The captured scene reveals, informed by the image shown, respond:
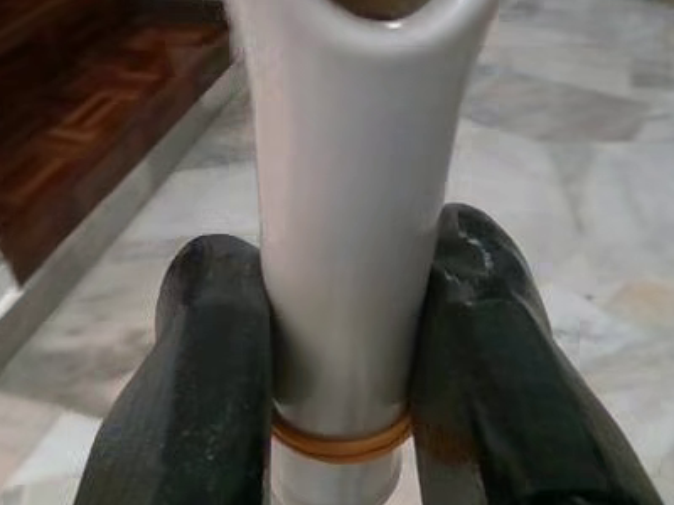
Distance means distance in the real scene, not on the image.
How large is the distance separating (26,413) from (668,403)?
0.915 metres

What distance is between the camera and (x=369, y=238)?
0.073 meters

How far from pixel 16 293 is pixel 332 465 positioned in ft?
3.574

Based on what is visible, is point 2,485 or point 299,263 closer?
point 299,263

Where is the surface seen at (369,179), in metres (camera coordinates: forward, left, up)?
(0.068, -0.003, 0.007)

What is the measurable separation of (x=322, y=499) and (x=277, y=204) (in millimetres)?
55

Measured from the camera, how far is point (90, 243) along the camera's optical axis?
4.041ft

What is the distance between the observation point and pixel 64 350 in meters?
1.092

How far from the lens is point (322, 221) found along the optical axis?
0.071 m

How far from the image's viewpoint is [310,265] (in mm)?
75

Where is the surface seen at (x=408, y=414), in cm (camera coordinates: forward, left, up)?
(9.6, -1.0, -2.2)

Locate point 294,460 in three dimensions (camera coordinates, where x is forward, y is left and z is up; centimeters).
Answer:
(9.7, 0.6, -2.9)

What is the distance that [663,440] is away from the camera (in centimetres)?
94.2

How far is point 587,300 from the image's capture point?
1.139 metres

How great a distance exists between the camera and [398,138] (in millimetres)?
66

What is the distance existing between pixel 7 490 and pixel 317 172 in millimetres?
999

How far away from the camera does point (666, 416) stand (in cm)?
96.8

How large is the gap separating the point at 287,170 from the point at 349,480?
2.15 inches

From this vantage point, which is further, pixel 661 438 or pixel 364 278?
pixel 661 438

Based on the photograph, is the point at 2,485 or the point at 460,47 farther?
the point at 2,485

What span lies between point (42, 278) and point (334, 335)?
3.766 ft
